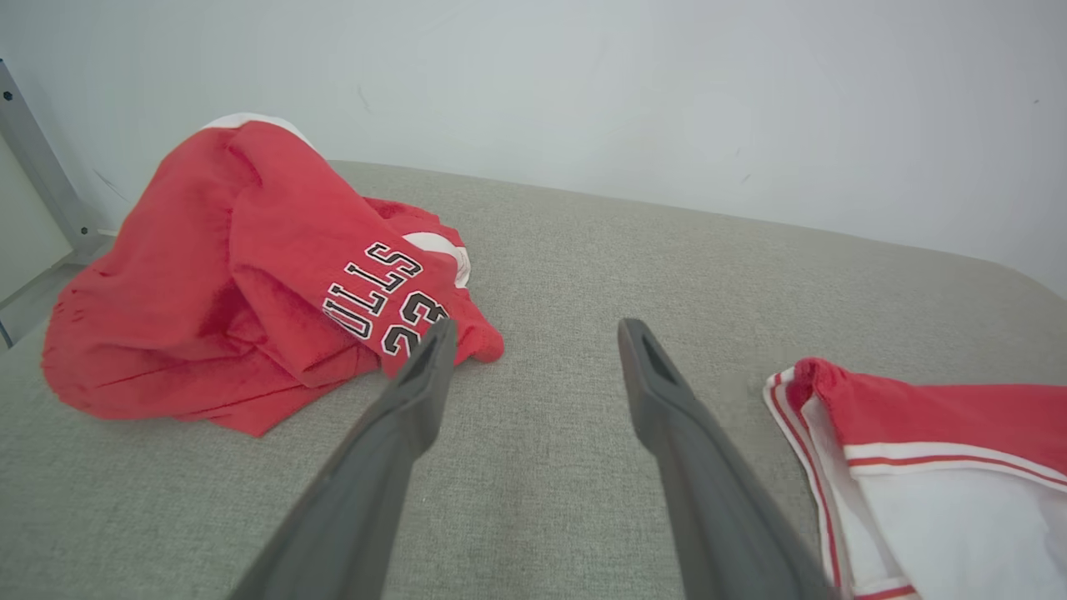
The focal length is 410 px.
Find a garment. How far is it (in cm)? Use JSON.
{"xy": [276, 280], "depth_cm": 18.2}
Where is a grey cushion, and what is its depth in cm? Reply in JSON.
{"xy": [146, 502], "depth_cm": 17.0}
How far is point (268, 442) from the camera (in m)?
0.193
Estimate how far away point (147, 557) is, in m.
0.157
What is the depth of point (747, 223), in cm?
44.5
